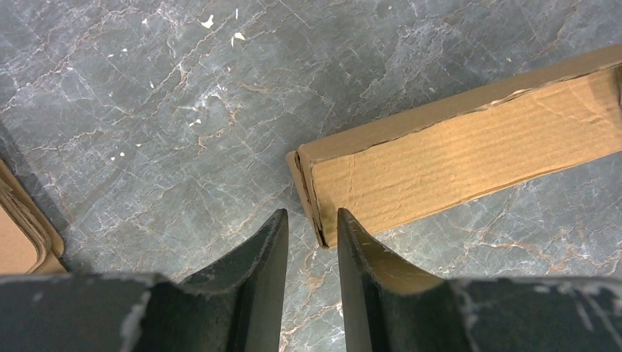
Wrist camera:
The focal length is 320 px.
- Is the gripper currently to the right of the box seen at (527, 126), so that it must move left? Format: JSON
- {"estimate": false}
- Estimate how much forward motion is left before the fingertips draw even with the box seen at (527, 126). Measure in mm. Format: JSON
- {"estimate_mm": 57}
